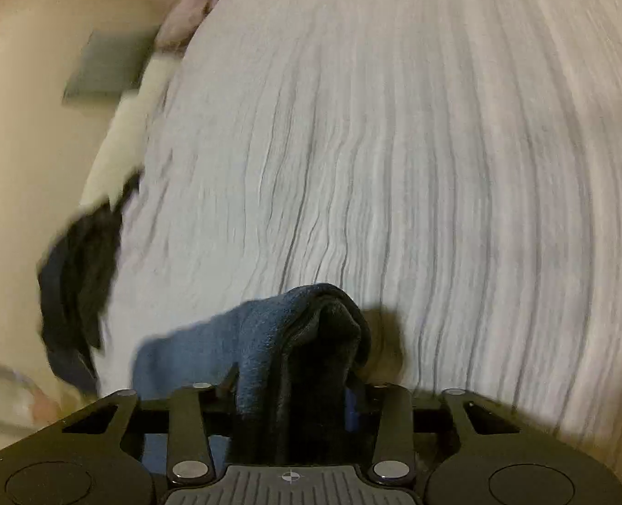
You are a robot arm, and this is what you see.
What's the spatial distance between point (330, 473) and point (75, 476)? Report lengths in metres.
0.050
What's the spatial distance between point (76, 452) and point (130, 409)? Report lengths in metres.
0.020
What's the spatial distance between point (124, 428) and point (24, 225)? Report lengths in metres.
1.702
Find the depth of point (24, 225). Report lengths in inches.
45.7
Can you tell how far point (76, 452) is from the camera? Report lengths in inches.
1.9
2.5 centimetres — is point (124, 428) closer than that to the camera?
No
